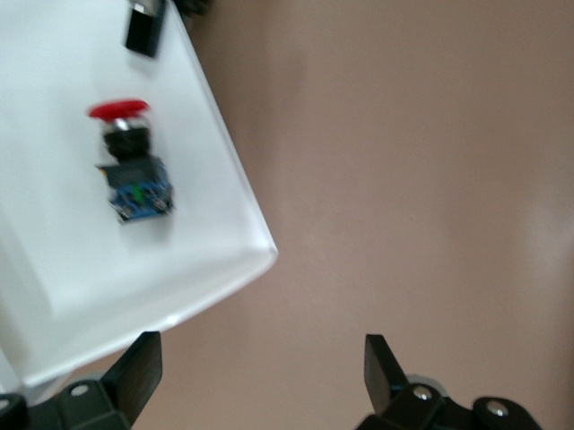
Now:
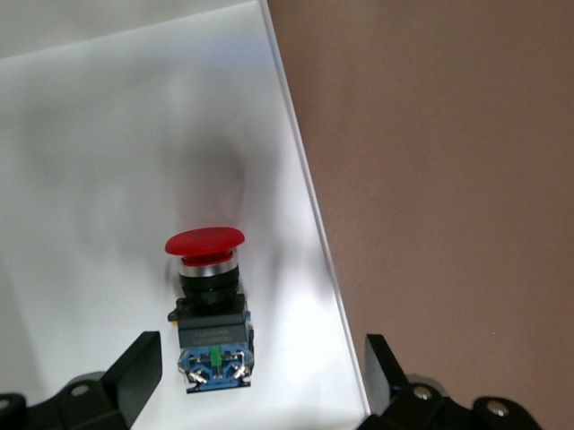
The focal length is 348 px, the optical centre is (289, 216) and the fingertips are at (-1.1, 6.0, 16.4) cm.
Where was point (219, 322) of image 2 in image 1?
[135, 165]
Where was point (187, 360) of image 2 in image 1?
[116, 198]
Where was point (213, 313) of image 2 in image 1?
[129, 158]
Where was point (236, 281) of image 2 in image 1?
[145, 136]
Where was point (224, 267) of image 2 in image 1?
[135, 125]
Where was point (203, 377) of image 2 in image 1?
[130, 211]
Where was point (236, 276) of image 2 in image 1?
[146, 132]
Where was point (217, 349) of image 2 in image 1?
[138, 188]
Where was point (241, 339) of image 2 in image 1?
[155, 177]
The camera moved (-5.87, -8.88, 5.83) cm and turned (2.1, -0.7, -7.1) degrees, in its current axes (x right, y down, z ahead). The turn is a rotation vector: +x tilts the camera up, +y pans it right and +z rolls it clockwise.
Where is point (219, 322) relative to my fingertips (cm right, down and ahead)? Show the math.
In image 1: (135, 165)
Lens distortion: small
Without the rotation = (135, 165) rotated by (-2.1, 0.7, 7.1) degrees = (147, 160)
Parallax in y = 160 - 322 = -162 px
Pixels from centre = 160 - 216 = -56 px
Depth = (focal length * move down - pixels from centre * move ahead) / parallax = (348 * (-8.88) - (-56) * 5.83) / (-162) = (-3090.24 - (-326.48)) / (-162) = -2763.76 / (-162) = 17.1 cm
Right of the camera = (x - centre x) * depth / focal length = (219 - 289) * 17.1 / 348 = -3.4 cm
Down from the camera = (y - centre y) * depth / focal length = (322 - 216) * 17.1 / 348 = 5.2 cm
Offset = (right, down, depth) - fingertips = (-3.4, 5.2, 17.1) - (-1.1, 6.0, 16.4) = (-2.3, -0.8, 0.7) cm
Between the fingers? maybe
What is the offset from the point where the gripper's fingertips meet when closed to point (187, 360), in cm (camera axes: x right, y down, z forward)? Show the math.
In image 1: (116, 198)
Lens distortion: small
Without the rotation = (116, 198) rotated by (-2.1, 0.7, 7.1) degrees = (124, 190)
Parallax in y = 190 - 360 = -170 px
Pixels from centre = 190 - 216 = -26 px
Depth = (focal length * move down - pixels from centre * move ahead) / parallax = (348 * (-8.88) - (-26) * 5.83) / (-170) = (-3090.24 - (-151.58)) / (-170) = -2938.66 / (-170) = 17.3 cm
Right of the camera = (x - centre x) * depth / focal length = (187 - 289) * 17.3 / 348 = -5.1 cm
Down from the camera = (y - centre y) * depth / focal length = (360 - 216) * 17.3 / 348 = 7.2 cm
Offset = (right, down, depth) - fingertips = (-5.1, 7.2, 17.3) - (-1.1, 6.0, 16.4) = (-4.0, 1.2, 0.9) cm
Between the fingers? maybe
